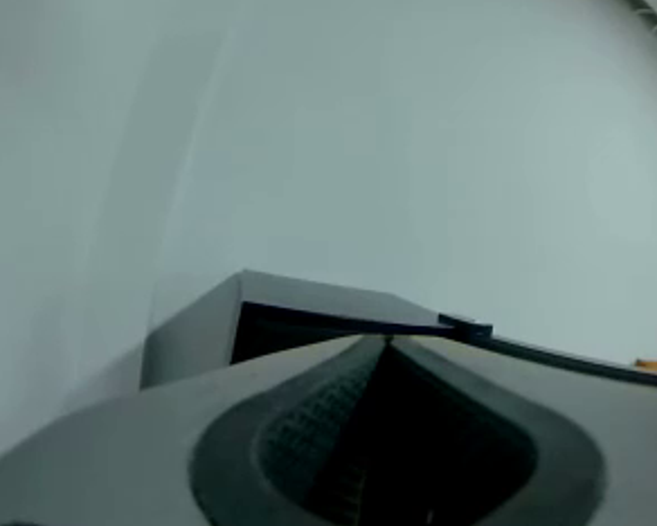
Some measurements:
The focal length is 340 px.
How distant is the spot at pixel x=572, y=138 from the spot at pixel x=552, y=147? (in centimeters)
approximately 13.2 cm
camera to the spot at pixel x=178, y=270 distance pls
(in centimeters)
approximately 74.2 cm
I'd like the distance from the camera to the spot at pixel x=147, y=91. (in centimeters)
approximately 63.6 cm
depth from camera for the spot at pixel x=552, y=147
(in centimeters)
approximately 97.0 cm
